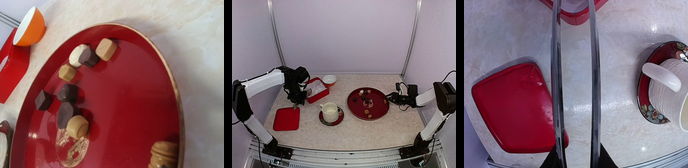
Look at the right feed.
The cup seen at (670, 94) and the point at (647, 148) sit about 19.2 cm from each other.
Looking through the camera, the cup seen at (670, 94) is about 12.7 cm away.
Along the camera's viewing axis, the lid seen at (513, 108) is 21.8 cm out.
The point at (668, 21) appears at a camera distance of 15.9 cm.
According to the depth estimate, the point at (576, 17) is 12.4 cm from the camera.
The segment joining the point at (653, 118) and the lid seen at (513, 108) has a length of 27.1 cm.
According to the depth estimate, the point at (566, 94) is 20.6 cm from the camera.
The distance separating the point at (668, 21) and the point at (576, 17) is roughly 17.6 cm.
